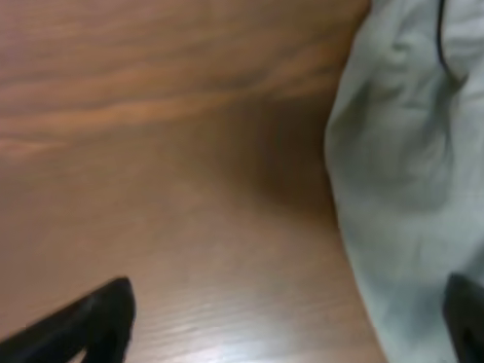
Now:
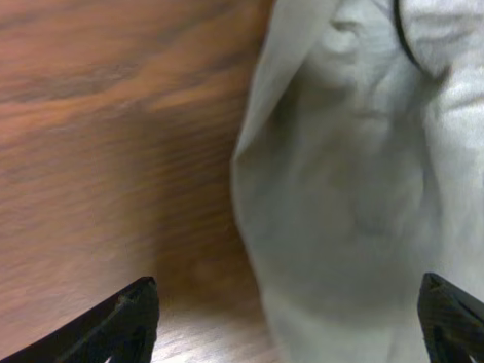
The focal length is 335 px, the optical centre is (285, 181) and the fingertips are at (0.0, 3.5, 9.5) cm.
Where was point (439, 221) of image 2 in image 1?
[451, 167]
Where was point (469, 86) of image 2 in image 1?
[480, 87]
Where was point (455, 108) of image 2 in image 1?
[469, 100]
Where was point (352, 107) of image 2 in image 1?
[403, 101]
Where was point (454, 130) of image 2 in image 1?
[467, 113]
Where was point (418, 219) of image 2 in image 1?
[439, 166]
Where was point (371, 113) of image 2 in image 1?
[416, 105]
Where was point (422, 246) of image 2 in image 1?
[439, 181]
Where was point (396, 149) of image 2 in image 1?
[430, 126]
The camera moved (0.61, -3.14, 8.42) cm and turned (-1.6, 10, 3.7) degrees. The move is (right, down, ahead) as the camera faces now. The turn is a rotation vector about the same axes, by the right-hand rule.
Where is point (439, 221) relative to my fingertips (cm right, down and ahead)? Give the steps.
Match in image 1: (451, 167)
Lens distortion: small
Without the rotation = (451, 167) rotated by (1.6, -10, -3.7) degrees = (382, 151)
Parallax in y = 151 - 221 = -70 px
Pixels from centre = 151 - 181 = -30 px
Depth = (focal length * move down - pixels from centre * move ahead) / parallax = (335 * (-3.14) - (-30) * 8.42) / (-70) = (-1051.9 - (-252.6)) / (-70) = -799.3 / (-70) = 11.4 cm
Right of the camera = (x - centre x) * depth / focal length = (439 - 285) * 11.4 / 335 = 5.2 cm
Down from the camera = (y - centre y) * depth / focal length = (221 - 181) * 11.4 / 335 = 1.4 cm
From the fingertips = (right, down, depth) - fingertips = (5.2, 1.4, 11.4) - (0.0, 3.5, 9.5) = (5.2, -2.1, 1.9) cm
Would the fingertips close on that exact spot? no
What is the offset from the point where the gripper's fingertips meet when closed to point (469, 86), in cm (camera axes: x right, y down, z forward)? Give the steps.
Match in image 1: (480, 87)
Lens distortion: small
Without the rotation = (480, 87) rotated by (1.6, -10, -3.7) degrees = (403, 75)
Parallax in x = 403 - 469 = -66 px
Pixels from centre = 403 - 285 = 118 px
Depth = (focal length * move right - pixels from centre * move ahead) / parallax = (335 * 0.61 - 118 * 8.42) / (-66) = (204.35 - 993.56) / (-66) = -789.21 / (-66) = 12.0 cm
Right of the camera = (x - centre x) * depth / focal length = (469 - 285) * 12.0 / 335 = 6.6 cm
Down from the camera = (y - centre y) * depth / focal length = (86 - 181) * 12.0 / 335 = -3.4 cm
From the fingertips = (right, down, depth) - fingertips = (6.6, -3.4, 12.0) - (0.0, 3.5, 9.5) = (6.6, -6.9, 2.5) cm
Would the fingertips close on that exact spot? no
